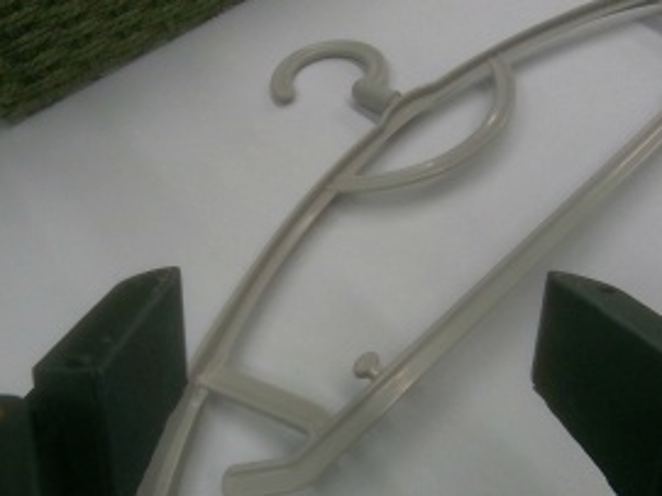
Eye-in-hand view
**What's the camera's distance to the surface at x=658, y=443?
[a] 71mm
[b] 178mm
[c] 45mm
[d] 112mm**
[a] 71mm

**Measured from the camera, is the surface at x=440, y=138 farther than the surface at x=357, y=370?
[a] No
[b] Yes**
[b] Yes

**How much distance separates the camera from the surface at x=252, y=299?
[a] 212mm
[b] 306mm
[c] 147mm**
[a] 212mm

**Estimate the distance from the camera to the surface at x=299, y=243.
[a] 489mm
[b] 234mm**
[b] 234mm

